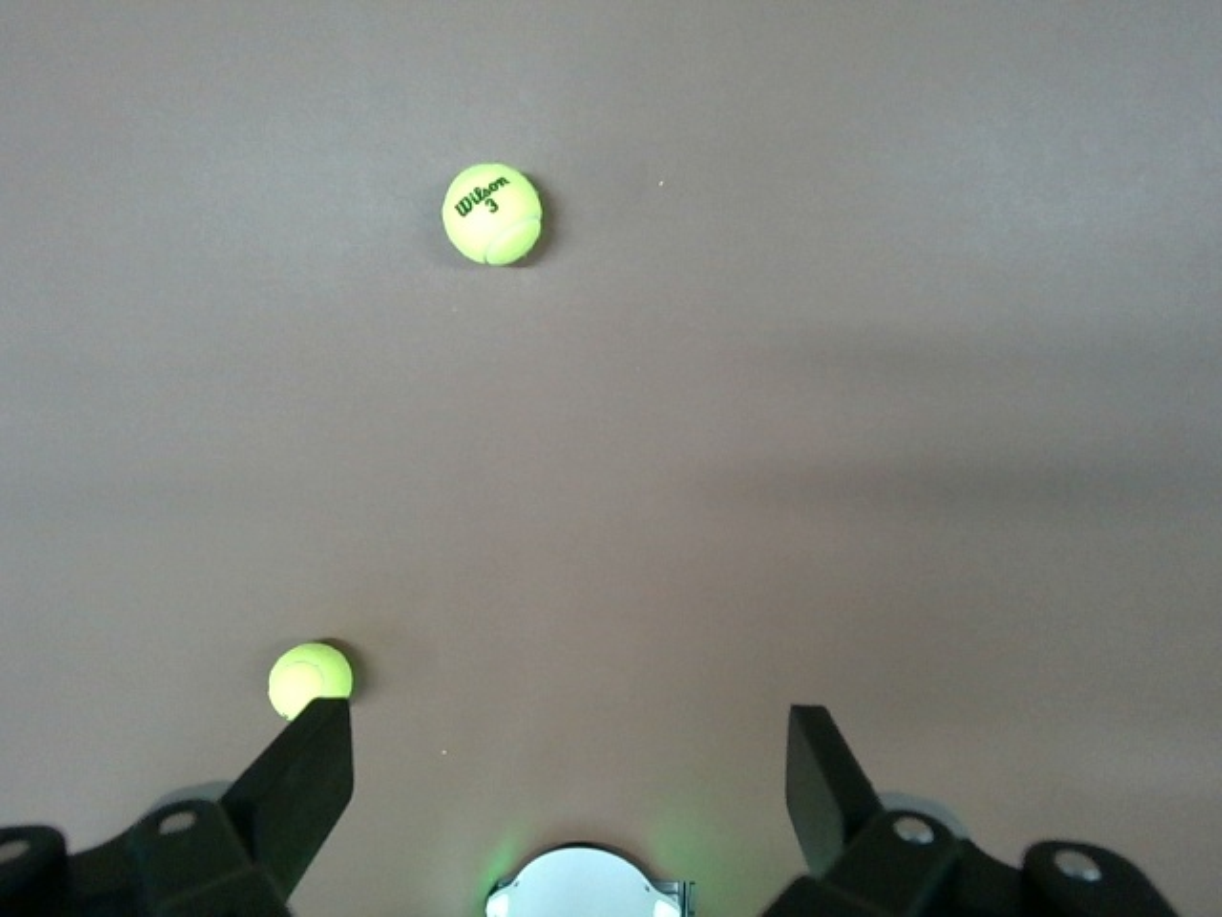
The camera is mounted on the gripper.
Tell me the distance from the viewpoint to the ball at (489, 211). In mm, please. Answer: About 497mm.
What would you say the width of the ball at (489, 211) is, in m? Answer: Approximately 0.069m.
